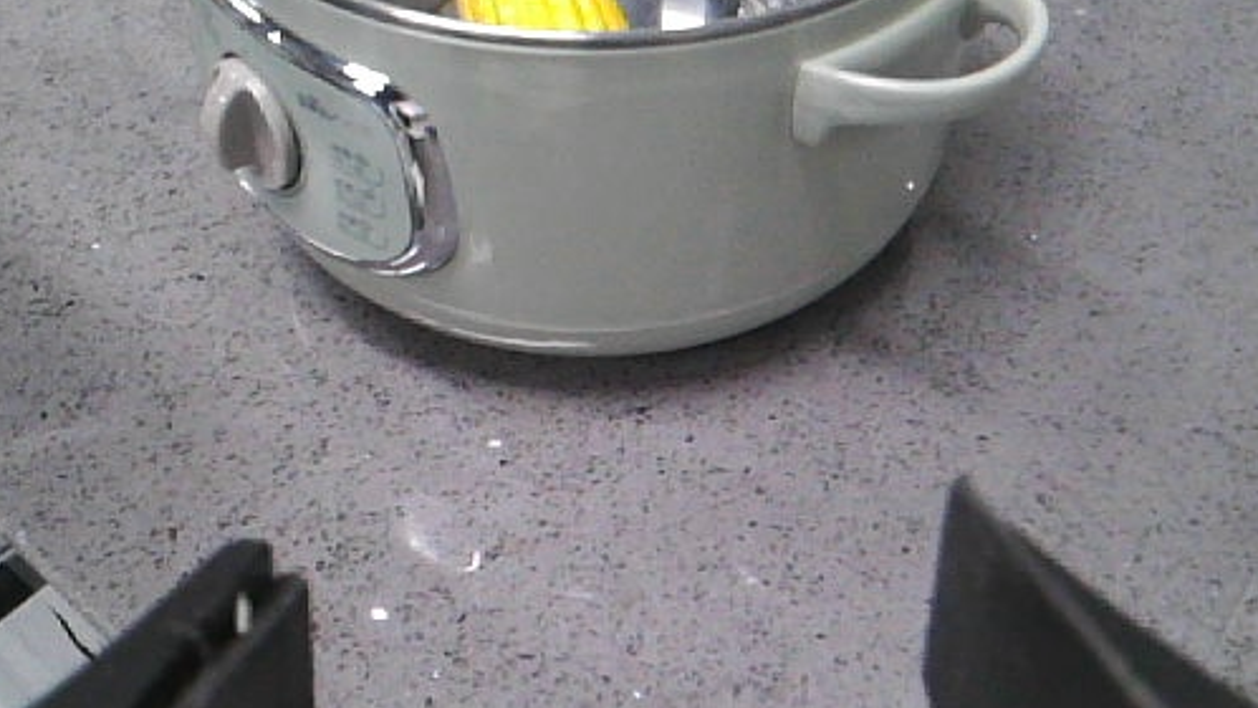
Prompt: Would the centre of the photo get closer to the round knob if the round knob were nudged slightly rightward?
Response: yes

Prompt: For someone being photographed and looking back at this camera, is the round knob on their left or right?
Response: right

